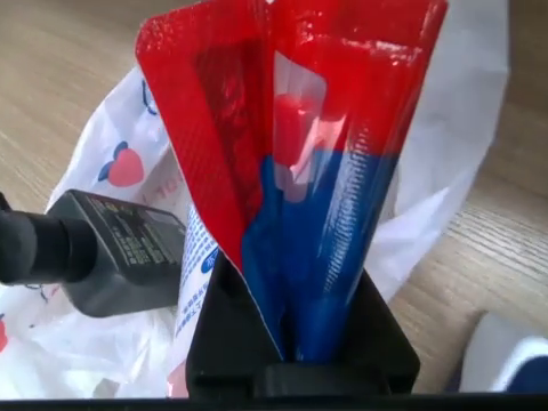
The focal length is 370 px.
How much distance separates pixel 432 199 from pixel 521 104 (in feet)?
0.295

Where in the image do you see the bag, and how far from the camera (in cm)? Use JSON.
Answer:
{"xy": [111, 340], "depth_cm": 22.5}

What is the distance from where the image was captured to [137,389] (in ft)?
0.693

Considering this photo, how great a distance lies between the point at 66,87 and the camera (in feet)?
1.085

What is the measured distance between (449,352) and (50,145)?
344 millimetres

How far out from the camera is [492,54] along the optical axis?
172 millimetres

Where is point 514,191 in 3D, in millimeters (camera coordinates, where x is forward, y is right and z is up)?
(209, 127, 8)

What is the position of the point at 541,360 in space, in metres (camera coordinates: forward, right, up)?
(0.140, 0.094, -0.055)

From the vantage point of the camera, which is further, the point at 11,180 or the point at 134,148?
the point at 11,180

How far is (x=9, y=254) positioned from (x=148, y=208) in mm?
105

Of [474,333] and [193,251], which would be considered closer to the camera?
[193,251]

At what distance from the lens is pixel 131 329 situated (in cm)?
23.2

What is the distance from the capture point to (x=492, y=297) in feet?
0.665

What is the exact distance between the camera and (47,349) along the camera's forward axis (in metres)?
0.213

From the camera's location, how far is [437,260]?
0.215 meters

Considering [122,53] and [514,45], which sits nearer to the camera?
[514,45]

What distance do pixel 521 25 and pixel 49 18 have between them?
39.9 cm

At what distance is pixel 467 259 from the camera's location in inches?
8.27
